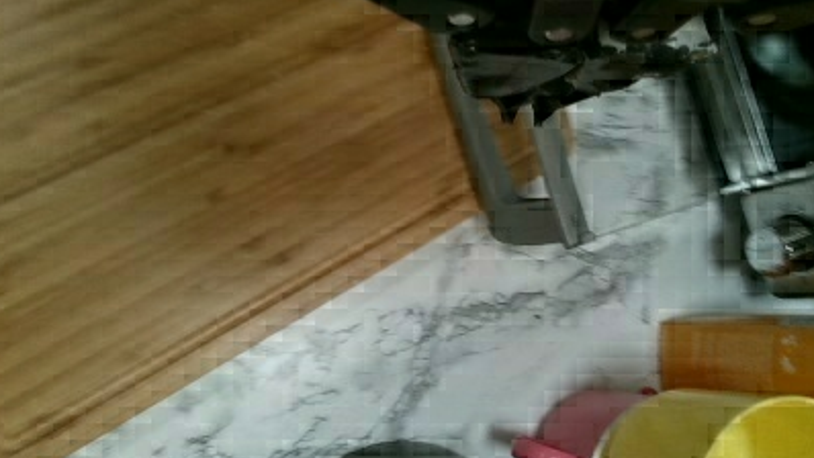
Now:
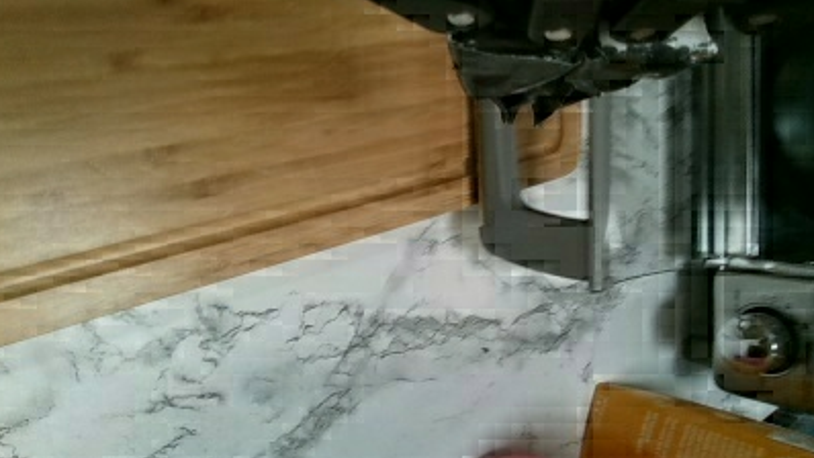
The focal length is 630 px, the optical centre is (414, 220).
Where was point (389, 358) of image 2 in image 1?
[455, 340]
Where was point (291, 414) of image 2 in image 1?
[390, 394]
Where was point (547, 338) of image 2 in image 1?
[594, 295]
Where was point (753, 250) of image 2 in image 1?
[767, 168]
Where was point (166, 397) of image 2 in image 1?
[300, 398]
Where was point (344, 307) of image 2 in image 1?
[408, 311]
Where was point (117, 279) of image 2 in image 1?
[245, 327]
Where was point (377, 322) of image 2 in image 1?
[437, 315]
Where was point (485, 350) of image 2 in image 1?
[538, 317]
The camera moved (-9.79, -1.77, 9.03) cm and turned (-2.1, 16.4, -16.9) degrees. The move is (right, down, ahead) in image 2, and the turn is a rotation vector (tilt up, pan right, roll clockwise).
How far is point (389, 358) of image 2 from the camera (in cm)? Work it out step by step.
Match in image 1: (455, 340)
Lens distortion: small
Without the rotation = (455, 340) rotated by (2.1, -16.4, 16.9) degrees = (241, 300)
Disparity in x = 241 − 389 = -148 px
Pixels from centre = 241 − 414 = -173 px
Depth = (focal length × move right − pixels from centre × move ahead) ÷ disparity = (630 × (-9.79) − (-173) × 9.03) ÷ (-148) = (-6167.7 − (-1562.19)) ÷ (-148) = -4605.51 ÷ (-148) = 31.1 cm
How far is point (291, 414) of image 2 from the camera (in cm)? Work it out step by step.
Match in image 1: (390, 394)
Lens distortion: small
Without the rotation = (390, 394) rotated by (2.1, -16.4, 16.9) degrees = (155, 337)
Disparity in x = 155 − 291 = -136 px
Pixels from centre = 155 − 414 = -259 px
Depth = (focal length × move right − pixels from centre × move ahead) ÷ disparity = (630 × (-9.79) − (-259) × 9.03) ÷ (-136) = (-6167.7 − (-2338.77)) ÷ (-136) = -3828.93 ÷ (-136) = 28.2 cm
